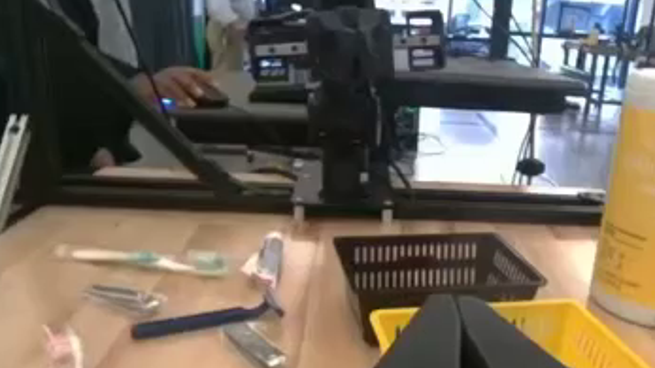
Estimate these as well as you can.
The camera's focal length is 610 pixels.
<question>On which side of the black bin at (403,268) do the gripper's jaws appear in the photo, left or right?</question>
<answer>right</answer>
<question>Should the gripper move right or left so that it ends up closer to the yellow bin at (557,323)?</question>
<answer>right</answer>
